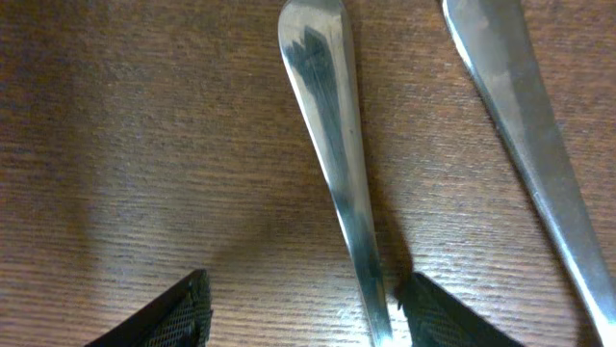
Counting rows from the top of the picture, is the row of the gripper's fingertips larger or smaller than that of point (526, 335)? The row number is smaller for the gripper's fingertips.
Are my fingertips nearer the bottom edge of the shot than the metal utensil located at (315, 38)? Yes.
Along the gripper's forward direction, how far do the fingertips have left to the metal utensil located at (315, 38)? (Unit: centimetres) 1.9 centimetres in the pointing direction.
